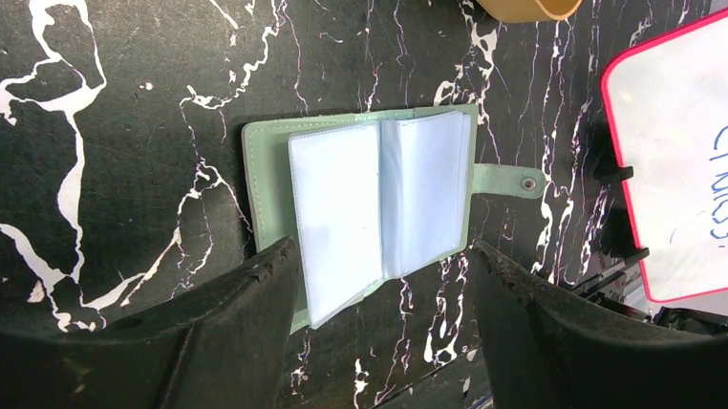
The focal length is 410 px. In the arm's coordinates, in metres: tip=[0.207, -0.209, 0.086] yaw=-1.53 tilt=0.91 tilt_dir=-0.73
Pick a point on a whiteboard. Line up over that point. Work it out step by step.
Whiteboard: pixel (701, 89)
Spot straight below the gripper: (305, 211)
Gap right in the picture ≈ 0.348 m
Gap up in the picture ≈ 0.052 m
Picture right, in the arm's axes = (cos(yaw), sin(yaw)) = (cos(-1.53), sin(-1.53)) = (0.041, -0.999)
Picture up, in the arm's axes = (-sin(yaw), cos(yaw)) = (0.999, 0.041)
Move = gap right · picture right + gap up · picture up = 0.348 · (0.041, -0.999) + 0.052 · (0.999, 0.041) = (0.066, -0.346) m
New position = tip + move = (0.207, -0.209) + (0.066, -0.346) = (0.273, -0.555) m
Distance to move = √(0.066² + (-0.346)²) = 0.352 m
Lined up to begin with (within 0.02 m)? 0.352 ≥ 0.02, so no
